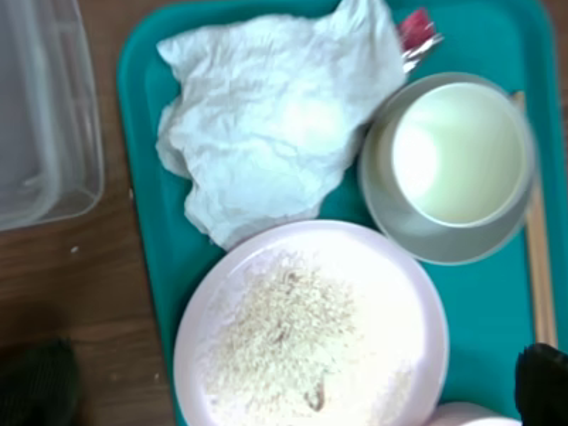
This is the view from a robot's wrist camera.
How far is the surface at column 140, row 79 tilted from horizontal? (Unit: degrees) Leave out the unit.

30

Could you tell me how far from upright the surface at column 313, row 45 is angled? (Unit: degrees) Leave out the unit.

61

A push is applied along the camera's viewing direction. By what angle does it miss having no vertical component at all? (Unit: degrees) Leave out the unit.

80

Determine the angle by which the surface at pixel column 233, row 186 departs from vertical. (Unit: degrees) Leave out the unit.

68

